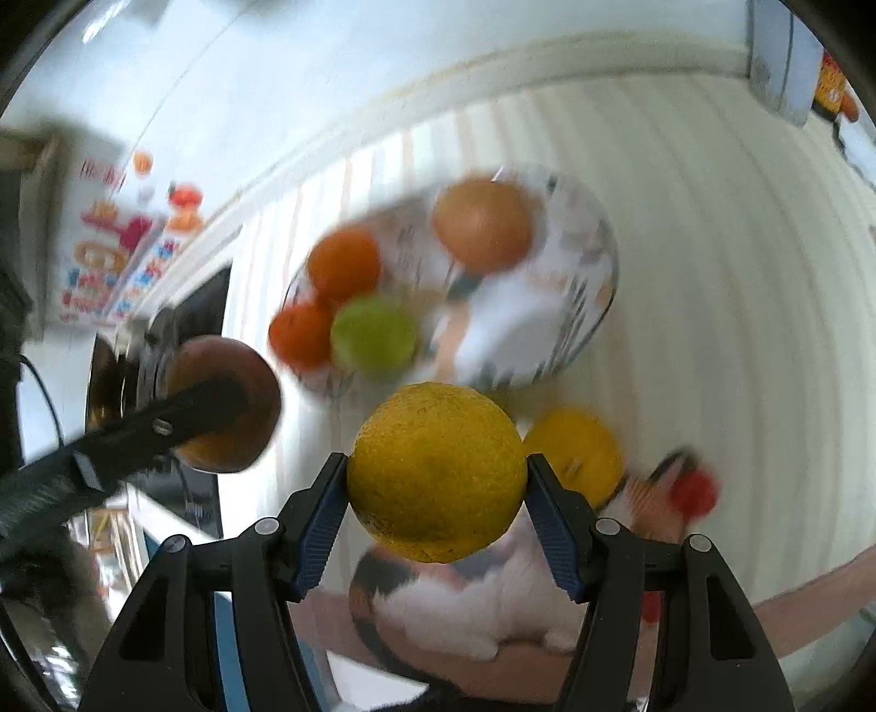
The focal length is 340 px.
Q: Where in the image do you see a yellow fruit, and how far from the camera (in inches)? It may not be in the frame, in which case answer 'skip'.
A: (437, 471), 3.7 in
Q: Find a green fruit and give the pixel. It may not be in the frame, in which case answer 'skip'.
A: (374, 334)
